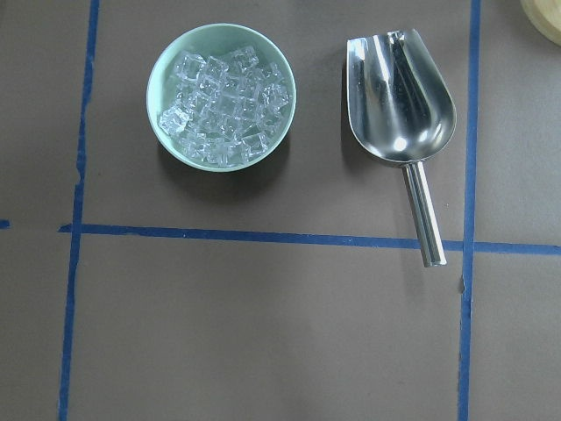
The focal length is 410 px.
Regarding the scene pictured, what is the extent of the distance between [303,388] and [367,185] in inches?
8.44

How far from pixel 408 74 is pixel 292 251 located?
0.21m

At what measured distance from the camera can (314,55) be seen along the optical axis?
1.381 ft

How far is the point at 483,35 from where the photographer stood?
1.369 ft

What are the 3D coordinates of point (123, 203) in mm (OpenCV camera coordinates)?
(-164, -6, 419)

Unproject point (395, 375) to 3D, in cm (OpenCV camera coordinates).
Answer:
(11.4, 16.6, 40.3)

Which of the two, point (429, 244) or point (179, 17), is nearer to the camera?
point (429, 244)

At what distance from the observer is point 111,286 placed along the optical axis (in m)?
0.41

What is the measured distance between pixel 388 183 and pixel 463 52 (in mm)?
157

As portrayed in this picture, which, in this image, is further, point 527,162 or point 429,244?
point 527,162

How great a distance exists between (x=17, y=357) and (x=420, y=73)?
1.621ft

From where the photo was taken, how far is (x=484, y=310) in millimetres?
404

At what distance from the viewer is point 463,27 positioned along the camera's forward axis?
0.42m

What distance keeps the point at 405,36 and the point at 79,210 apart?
374 millimetres

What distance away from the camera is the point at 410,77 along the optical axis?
1.285 ft

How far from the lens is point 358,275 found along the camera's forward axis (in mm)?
409

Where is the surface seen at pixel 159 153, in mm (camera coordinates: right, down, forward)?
(-126, -58, 420)

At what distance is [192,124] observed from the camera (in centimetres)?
38.6

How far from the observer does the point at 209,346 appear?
410 mm

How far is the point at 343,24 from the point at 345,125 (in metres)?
0.11
